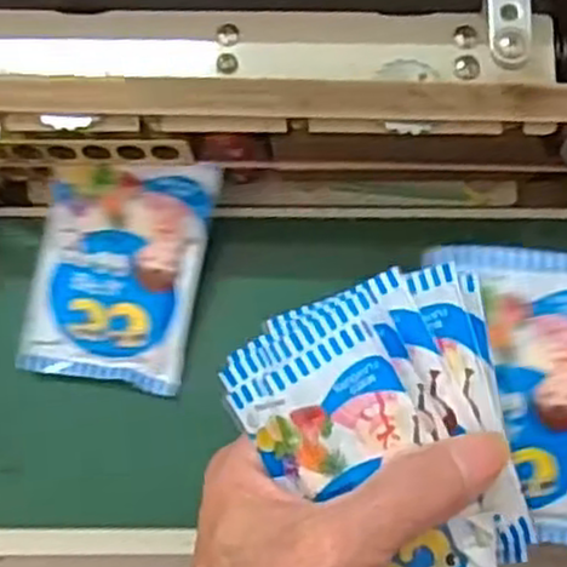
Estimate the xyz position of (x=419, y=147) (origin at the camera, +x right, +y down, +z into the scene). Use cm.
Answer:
(5.5, -5.4, 35.4)

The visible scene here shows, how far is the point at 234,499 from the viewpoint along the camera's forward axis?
0.945 ft

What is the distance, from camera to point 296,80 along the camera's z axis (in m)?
0.338

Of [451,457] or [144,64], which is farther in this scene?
[144,64]

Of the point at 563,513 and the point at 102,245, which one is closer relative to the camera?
the point at 563,513

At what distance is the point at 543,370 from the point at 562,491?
1.80 inches

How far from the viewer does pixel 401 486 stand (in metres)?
0.266

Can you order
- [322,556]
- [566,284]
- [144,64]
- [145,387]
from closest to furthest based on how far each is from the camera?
[322,556] → [566,284] → [144,64] → [145,387]

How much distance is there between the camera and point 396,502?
26.3cm

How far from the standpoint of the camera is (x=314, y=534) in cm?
26.2

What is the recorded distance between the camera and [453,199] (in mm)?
421

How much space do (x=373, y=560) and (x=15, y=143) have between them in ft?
0.740

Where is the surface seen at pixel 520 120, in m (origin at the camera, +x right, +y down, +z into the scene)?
(0.090, -0.062, 0.332)

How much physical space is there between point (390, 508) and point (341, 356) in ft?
0.167

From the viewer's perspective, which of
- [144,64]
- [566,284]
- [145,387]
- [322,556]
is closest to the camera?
[322,556]

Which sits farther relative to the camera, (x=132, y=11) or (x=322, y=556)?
(x=132, y=11)

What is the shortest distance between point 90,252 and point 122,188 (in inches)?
1.23

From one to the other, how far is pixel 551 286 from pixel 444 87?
0.089 meters

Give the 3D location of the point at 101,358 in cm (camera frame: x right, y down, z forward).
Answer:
(-7.8, 3.3, 39.1)

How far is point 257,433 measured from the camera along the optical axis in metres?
0.296

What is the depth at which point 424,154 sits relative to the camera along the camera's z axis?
0.356m

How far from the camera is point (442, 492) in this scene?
265 millimetres

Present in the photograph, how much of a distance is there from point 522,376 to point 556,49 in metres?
0.133
